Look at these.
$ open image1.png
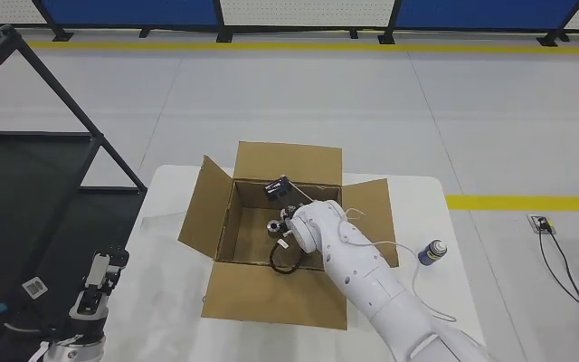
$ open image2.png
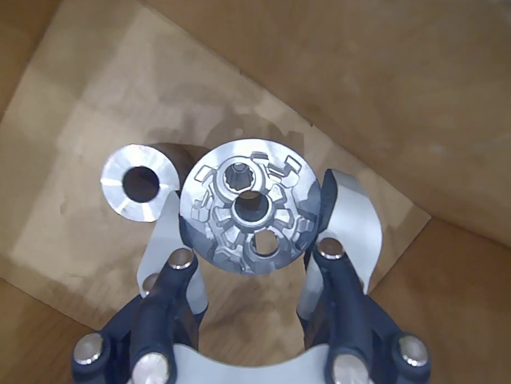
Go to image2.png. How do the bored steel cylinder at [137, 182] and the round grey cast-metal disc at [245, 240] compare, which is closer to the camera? the round grey cast-metal disc
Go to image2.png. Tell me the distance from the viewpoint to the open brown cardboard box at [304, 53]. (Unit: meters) 0.087 metres
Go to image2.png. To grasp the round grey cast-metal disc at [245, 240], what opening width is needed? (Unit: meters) 0.055 metres
